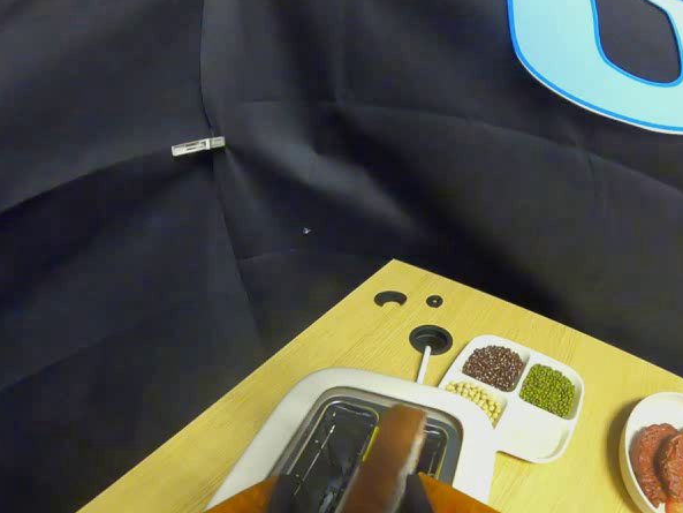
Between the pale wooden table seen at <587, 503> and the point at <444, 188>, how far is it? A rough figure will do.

49 cm.

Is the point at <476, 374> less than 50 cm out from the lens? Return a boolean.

True

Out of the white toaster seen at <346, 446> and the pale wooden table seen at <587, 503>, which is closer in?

The white toaster.

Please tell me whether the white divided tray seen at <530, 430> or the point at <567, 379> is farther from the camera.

The point at <567, 379>.

